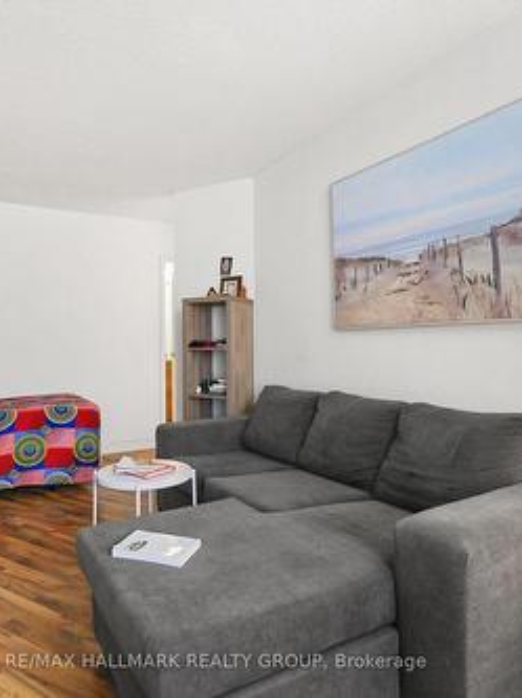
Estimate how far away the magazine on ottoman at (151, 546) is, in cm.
158.2
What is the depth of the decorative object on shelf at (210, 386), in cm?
388.5
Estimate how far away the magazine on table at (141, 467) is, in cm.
244.9
